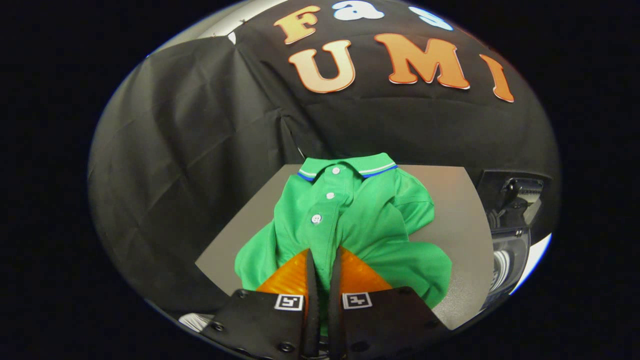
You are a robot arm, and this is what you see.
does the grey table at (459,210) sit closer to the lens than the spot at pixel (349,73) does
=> yes
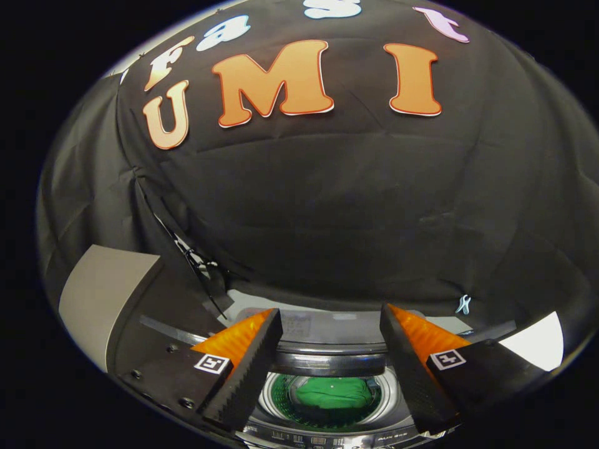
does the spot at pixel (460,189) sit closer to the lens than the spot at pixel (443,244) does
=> yes
